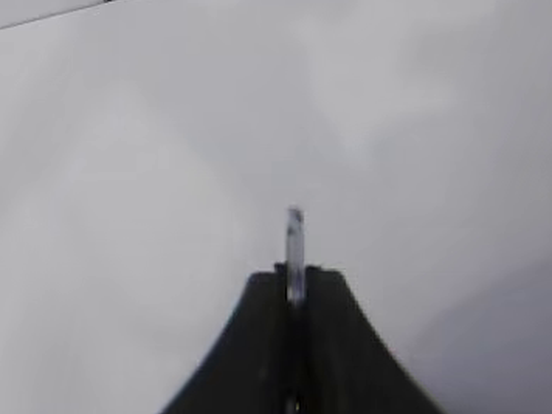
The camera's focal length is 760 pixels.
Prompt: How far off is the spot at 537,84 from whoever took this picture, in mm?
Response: Approx. 376mm.

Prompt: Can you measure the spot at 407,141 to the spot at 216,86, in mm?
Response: Approx. 154mm.

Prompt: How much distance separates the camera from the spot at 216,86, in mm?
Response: Approx. 502mm.

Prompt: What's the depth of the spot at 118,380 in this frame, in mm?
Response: Approx. 436mm.

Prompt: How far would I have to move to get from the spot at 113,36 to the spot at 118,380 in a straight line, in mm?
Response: Approx. 276mm.

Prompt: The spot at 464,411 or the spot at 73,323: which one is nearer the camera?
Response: The spot at 464,411.

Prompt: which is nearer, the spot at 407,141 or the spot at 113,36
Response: The spot at 407,141.

